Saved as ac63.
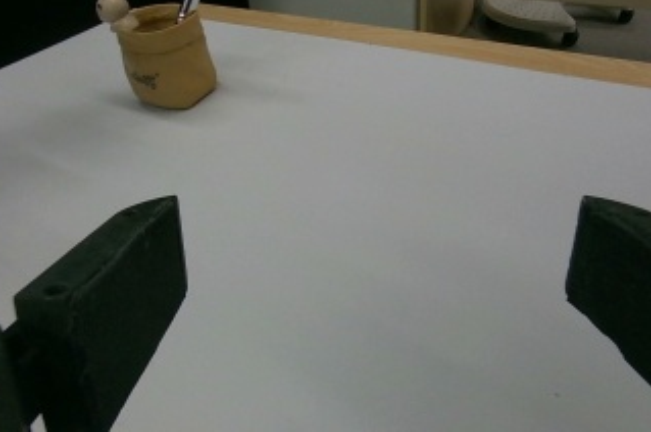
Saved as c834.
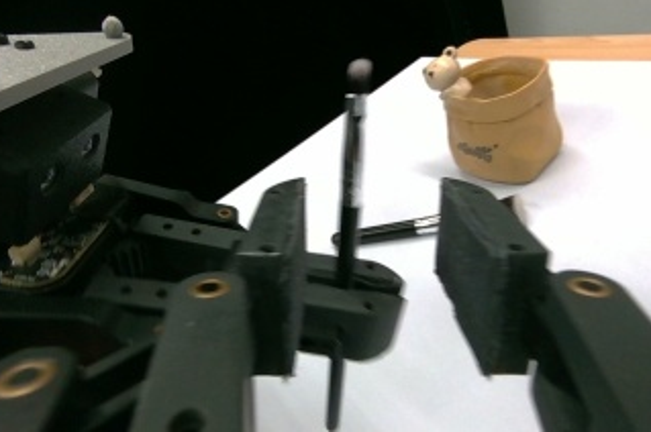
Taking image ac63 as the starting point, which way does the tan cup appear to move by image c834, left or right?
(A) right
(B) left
(A) right
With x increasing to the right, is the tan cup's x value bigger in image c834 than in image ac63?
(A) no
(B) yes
(B) yes
